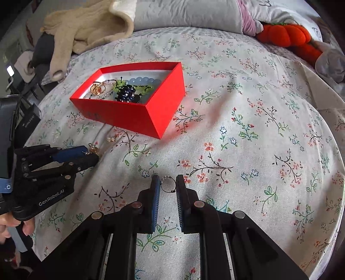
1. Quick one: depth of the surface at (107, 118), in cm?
About 18.1 cm
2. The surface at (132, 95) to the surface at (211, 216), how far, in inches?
About 5.3 in
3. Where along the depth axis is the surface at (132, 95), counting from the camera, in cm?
About 13.5 cm
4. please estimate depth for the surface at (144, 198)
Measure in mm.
About 82 mm
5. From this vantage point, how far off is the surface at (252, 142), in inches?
About 5.6 in
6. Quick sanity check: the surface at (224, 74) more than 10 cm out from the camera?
Yes
